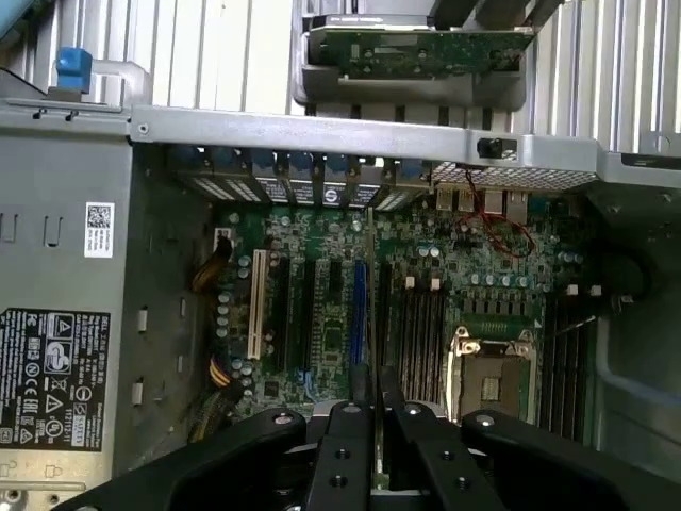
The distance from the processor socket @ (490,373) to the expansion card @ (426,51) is 26.1 cm.
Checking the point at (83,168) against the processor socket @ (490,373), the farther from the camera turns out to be the processor socket @ (490,373).
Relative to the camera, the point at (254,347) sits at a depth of 32.8 cm.
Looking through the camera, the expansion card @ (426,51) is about 30.9 cm away.
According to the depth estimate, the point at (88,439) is 19.1 cm from the camera.
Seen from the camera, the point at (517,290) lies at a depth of 35.4 cm.
